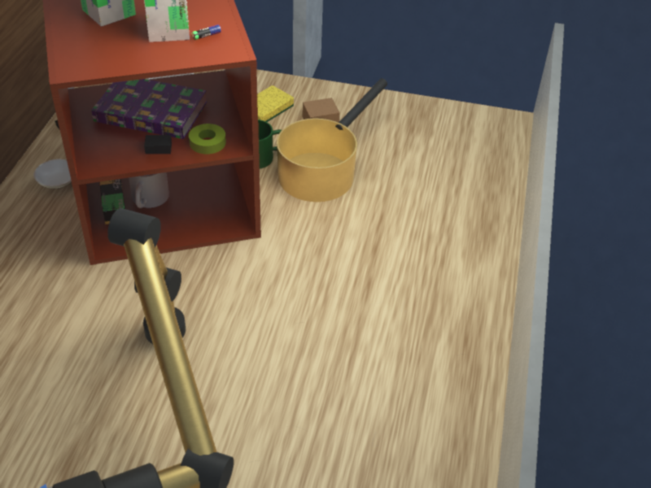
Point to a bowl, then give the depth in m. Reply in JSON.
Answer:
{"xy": [53, 174], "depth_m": 1.894}

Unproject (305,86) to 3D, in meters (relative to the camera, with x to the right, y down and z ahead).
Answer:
(-0.049, -0.388, 2.166)

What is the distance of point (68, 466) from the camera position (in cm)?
139.7

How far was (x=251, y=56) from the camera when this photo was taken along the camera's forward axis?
1.493m

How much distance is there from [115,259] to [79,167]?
0.218 meters

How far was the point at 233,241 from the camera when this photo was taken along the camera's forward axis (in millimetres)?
1770

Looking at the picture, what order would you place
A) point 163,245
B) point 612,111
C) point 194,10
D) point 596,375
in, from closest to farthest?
point 194,10 → point 163,245 → point 596,375 → point 612,111

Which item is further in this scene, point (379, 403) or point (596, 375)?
point (596, 375)

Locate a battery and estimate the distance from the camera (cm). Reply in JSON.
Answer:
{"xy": [206, 32], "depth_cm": 152.3}

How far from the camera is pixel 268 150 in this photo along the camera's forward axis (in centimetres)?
191.4

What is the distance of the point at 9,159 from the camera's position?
2.190 m

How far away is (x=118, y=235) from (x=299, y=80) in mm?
967

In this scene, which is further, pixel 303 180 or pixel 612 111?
pixel 612 111

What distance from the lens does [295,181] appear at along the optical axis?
6.031ft

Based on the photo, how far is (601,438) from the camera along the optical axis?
2.370 meters

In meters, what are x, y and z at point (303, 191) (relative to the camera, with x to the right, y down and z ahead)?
(-0.045, -0.110, 1.847)

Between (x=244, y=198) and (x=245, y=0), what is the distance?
2.354m

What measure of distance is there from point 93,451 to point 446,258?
768mm

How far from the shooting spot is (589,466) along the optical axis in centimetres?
230.8
